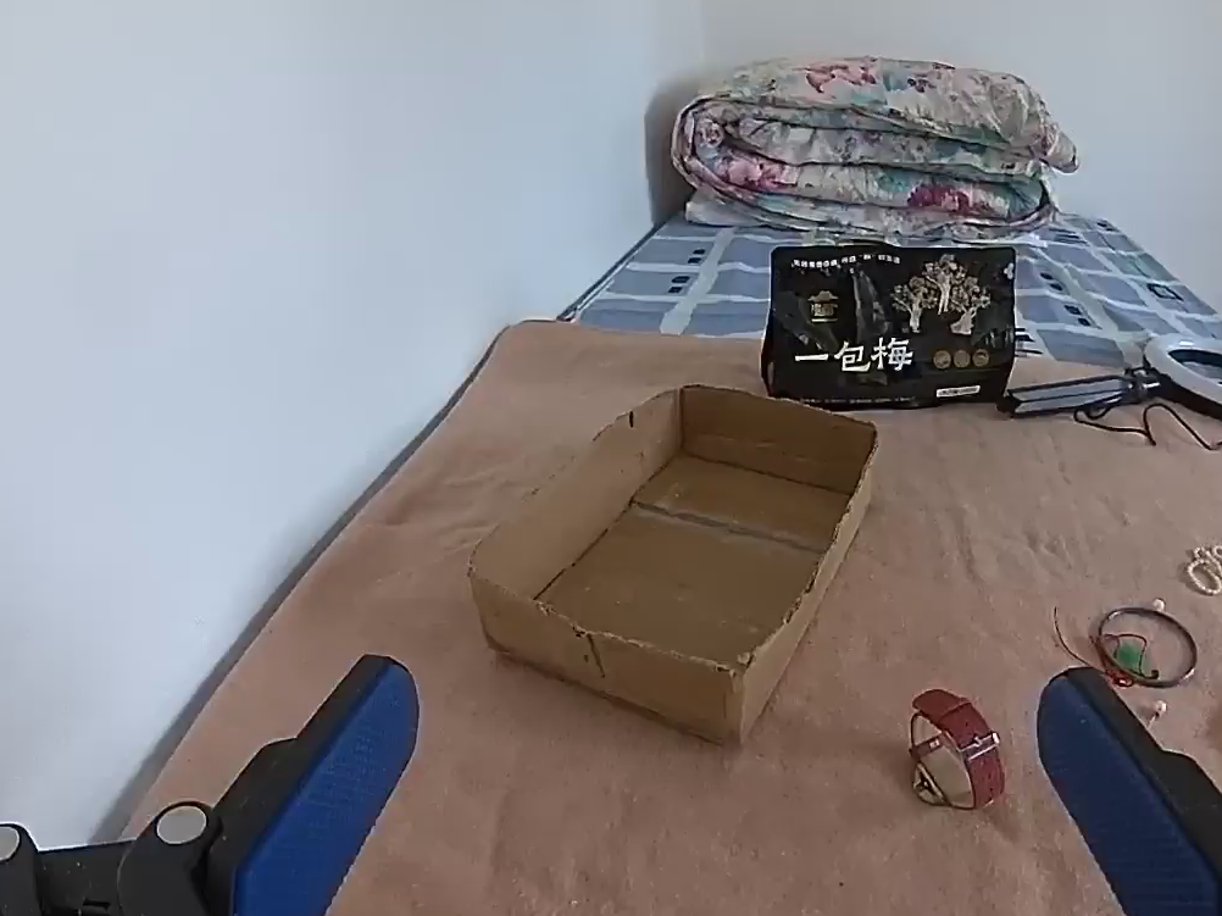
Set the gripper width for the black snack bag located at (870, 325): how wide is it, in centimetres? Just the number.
14.9
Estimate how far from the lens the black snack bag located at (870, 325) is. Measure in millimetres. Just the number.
663
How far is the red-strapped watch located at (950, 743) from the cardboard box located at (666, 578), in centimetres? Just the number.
21.7
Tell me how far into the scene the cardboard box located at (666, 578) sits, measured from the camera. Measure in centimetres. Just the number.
47.3
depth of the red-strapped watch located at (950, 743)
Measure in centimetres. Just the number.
31.5
